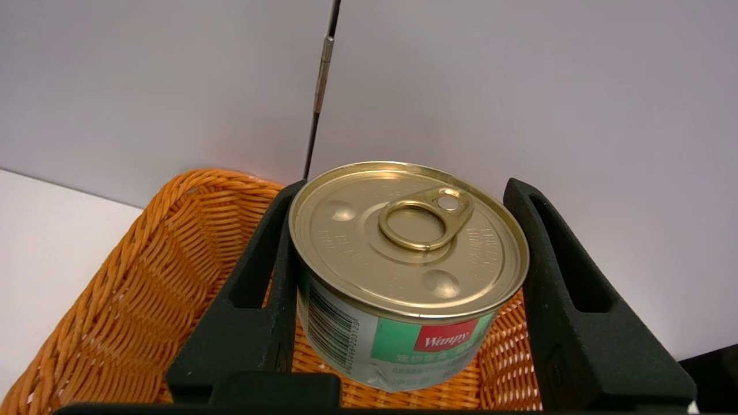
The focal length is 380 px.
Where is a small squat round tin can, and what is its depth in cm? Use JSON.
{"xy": [411, 244], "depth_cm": 9.2}
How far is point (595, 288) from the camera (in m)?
0.085
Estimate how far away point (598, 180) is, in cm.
22.1
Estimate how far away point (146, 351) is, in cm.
23.0
